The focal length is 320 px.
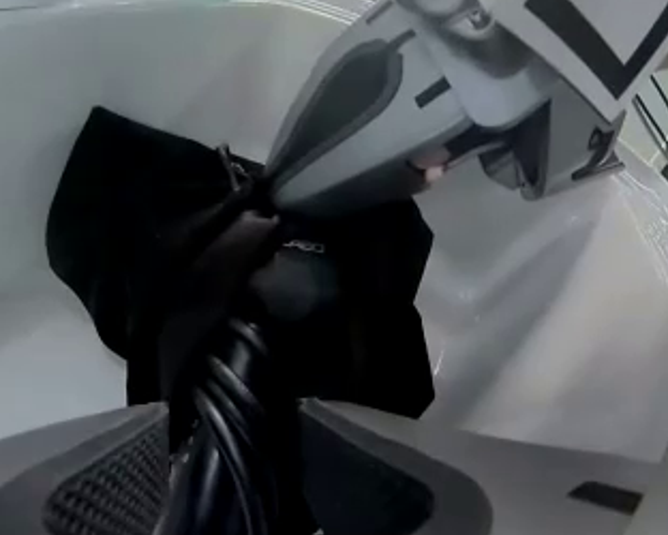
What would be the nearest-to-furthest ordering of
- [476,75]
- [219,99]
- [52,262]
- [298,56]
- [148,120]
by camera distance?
1. [476,75]
2. [52,262]
3. [148,120]
4. [219,99]
5. [298,56]

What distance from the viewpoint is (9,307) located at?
116 millimetres

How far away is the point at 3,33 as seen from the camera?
0.06 meters

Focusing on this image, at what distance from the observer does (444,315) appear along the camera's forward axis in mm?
256

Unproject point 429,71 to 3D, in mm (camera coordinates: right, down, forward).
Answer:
(37, -68, 107)

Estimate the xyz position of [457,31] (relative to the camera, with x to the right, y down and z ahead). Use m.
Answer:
(0.042, -0.071, 0.088)

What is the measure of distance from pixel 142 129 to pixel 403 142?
0.13 m

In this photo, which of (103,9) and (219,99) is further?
(219,99)

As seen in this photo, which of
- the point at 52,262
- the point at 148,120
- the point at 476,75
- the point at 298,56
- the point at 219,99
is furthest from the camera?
the point at 298,56

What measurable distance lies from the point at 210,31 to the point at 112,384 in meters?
0.22

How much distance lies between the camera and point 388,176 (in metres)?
0.12

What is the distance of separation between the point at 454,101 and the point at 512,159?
0.197 ft

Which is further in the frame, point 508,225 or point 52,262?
point 508,225

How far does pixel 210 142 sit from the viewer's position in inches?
8.66

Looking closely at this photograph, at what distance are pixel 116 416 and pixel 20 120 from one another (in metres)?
0.14

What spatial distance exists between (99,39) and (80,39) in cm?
1.1

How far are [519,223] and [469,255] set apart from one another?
0.04 meters

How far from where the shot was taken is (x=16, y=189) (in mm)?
101

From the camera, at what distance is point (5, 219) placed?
10.1 cm

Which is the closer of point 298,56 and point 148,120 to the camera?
point 148,120

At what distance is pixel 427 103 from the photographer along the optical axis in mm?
106

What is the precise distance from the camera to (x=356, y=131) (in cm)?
12.5

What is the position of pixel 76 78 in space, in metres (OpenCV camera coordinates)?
(-0.117, -0.092, 0.105)
